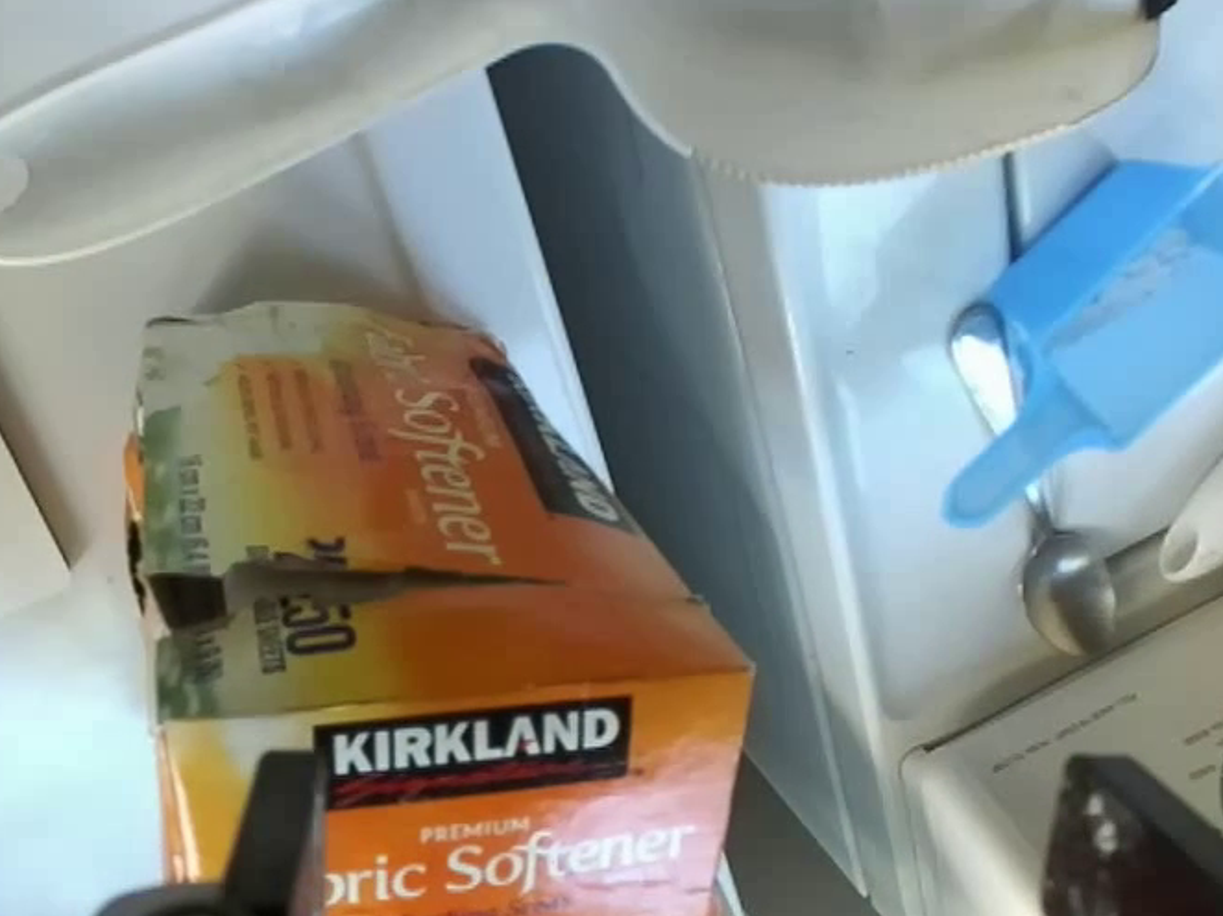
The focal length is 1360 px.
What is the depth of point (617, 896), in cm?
26.0
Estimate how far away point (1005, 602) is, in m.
0.521
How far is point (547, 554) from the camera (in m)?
0.260
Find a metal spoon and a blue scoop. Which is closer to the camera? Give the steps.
Metal spoon: at (1061, 578), depth ~ 50.7 cm
Blue scoop: at (1161, 270), depth ~ 43.9 cm
Comparison: 43.9 < 50.7
Answer: blue scoop
